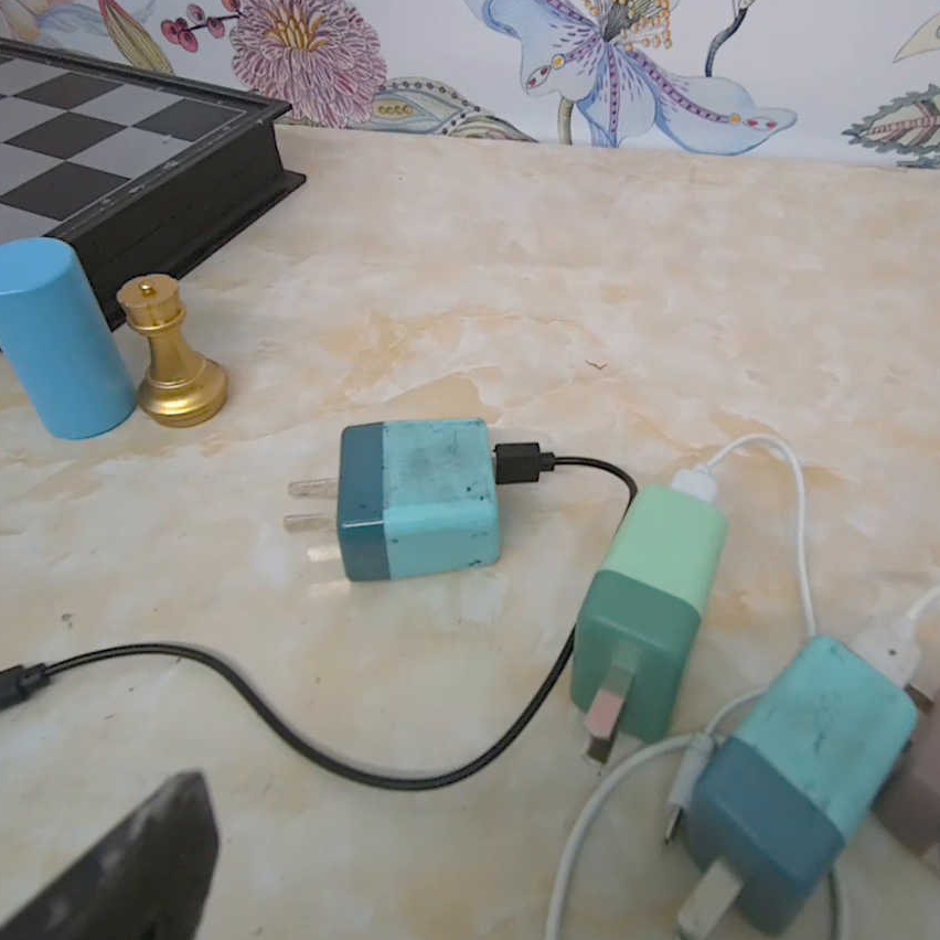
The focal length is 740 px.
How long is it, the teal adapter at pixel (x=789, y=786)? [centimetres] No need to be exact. about 8cm
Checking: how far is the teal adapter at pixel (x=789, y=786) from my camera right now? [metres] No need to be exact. about 0.14m
